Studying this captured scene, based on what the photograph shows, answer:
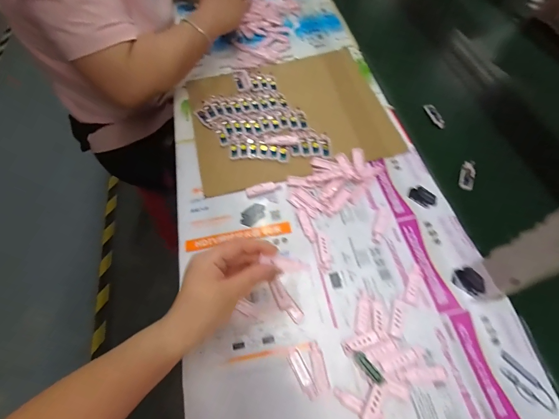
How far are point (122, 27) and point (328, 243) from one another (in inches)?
18.56

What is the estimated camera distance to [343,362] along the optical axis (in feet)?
1.139

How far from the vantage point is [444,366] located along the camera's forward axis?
0.340 metres

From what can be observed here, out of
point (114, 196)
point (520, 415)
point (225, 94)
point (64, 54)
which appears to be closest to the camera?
point (520, 415)

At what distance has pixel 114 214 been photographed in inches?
52.01

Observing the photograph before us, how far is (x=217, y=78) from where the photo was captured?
24.92 inches

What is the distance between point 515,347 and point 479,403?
7.7 cm

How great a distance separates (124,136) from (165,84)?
258 mm

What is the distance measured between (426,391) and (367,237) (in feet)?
0.631

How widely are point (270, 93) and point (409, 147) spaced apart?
0.277 metres

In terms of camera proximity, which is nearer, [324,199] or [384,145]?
[324,199]

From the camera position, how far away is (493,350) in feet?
1.141

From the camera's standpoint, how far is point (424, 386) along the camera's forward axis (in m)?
0.332

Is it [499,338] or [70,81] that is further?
[70,81]

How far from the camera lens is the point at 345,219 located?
443 mm

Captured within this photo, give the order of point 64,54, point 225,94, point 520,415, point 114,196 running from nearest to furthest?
point 520,415
point 64,54
point 225,94
point 114,196

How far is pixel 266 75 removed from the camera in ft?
2.019

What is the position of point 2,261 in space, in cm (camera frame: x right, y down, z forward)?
(-115.6, 21.8, 120.3)

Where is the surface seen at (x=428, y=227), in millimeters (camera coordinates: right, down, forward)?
(210, 25, 430)

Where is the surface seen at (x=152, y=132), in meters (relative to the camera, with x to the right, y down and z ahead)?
(-0.316, -0.189, 0.738)

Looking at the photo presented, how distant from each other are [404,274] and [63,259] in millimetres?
1571

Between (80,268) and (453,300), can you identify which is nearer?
(453,300)

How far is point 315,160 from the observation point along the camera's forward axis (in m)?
0.496
